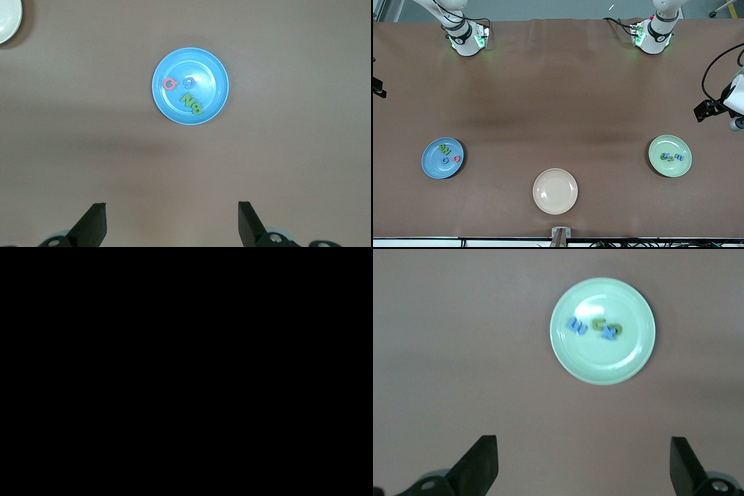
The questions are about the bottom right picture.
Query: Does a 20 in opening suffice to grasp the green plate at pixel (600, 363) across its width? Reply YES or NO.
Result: YES
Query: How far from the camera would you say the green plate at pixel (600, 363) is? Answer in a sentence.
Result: In camera coordinates, the green plate at pixel (600, 363) has a depth of 22.9 in.
